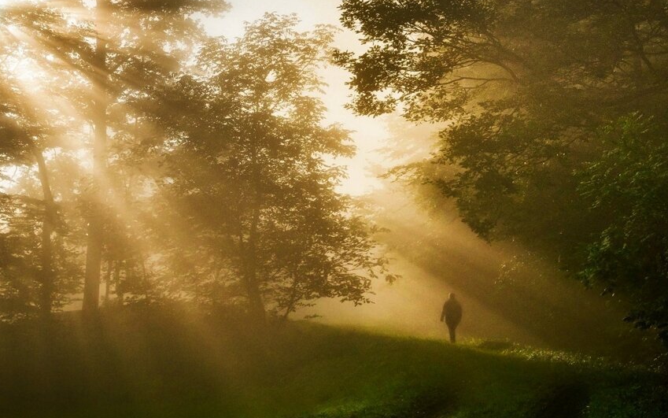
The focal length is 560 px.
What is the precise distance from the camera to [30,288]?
31.1 m

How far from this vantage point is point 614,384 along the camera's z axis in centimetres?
1455

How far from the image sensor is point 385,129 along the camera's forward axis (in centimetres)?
4092

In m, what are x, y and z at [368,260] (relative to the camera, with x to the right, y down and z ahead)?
(1.50, 2.24, 24.39)

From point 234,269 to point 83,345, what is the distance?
319 inches

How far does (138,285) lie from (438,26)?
18.4 meters

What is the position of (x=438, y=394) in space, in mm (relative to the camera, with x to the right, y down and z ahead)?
(2771, 4901, 15076)

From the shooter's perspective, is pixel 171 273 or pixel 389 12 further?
pixel 171 273

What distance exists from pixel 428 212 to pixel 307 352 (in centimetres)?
866

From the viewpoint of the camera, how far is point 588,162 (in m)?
15.3

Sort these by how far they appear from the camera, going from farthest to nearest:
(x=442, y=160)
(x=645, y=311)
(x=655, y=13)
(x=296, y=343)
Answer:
(x=296, y=343) > (x=442, y=160) > (x=655, y=13) > (x=645, y=311)

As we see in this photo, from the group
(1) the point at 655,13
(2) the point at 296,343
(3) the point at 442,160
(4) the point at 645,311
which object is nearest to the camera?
(4) the point at 645,311

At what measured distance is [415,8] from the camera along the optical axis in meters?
17.5

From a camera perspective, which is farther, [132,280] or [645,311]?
[132,280]

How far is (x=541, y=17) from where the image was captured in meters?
17.4

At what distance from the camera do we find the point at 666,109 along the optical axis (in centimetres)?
1618

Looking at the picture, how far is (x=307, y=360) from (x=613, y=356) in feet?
38.6

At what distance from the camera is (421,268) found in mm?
31591

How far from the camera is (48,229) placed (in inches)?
1188

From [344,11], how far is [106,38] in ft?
47.2

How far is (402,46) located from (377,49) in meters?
0.84

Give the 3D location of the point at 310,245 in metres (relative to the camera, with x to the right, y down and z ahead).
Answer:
(-1.01, 1.53, 24.03)

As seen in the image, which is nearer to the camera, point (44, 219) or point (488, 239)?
point (488, 239)
